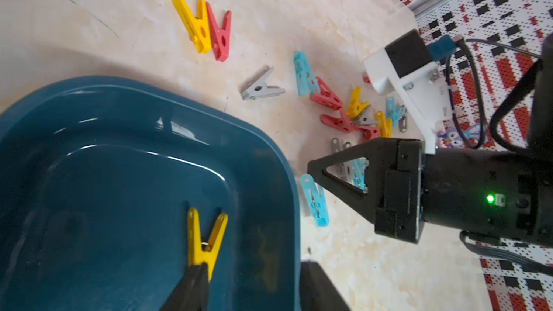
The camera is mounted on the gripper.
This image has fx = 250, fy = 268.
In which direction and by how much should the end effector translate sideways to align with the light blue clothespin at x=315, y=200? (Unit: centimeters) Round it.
Maybe 7 centimeters right.
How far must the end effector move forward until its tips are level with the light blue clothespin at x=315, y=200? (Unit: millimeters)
About 144 millimeters.
